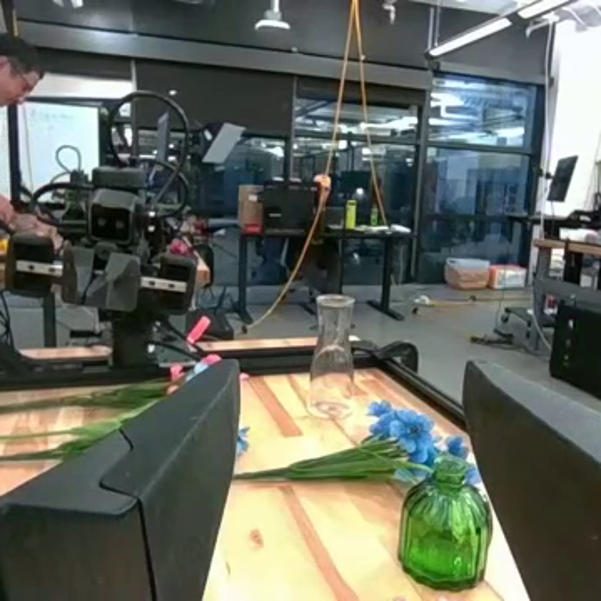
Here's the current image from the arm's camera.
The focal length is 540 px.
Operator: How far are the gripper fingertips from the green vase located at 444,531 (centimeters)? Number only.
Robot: 31.1
